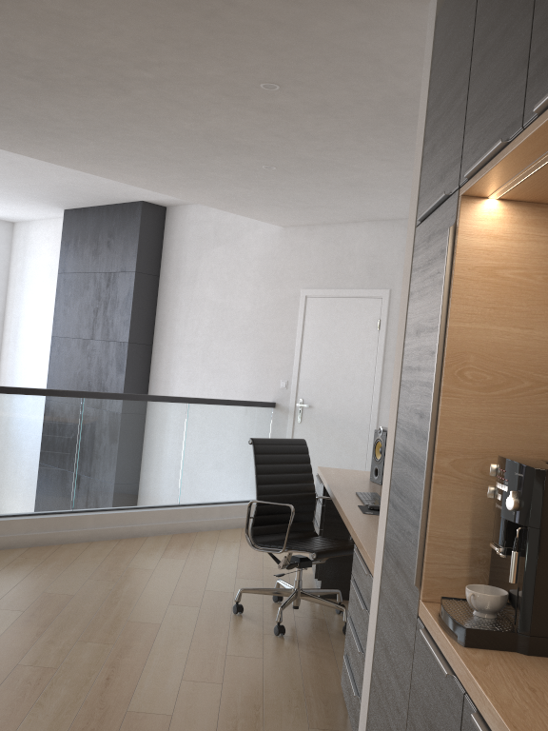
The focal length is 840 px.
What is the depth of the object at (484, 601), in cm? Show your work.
Edge pixels: (465, 598), (507, 598)
True size ≈ 9.5 cm
Size in pixels = 507 - 465 = 42 px
Depth = focal length × true size / size in pixels = 840 × 9.5 / 42 = 190.0 cm
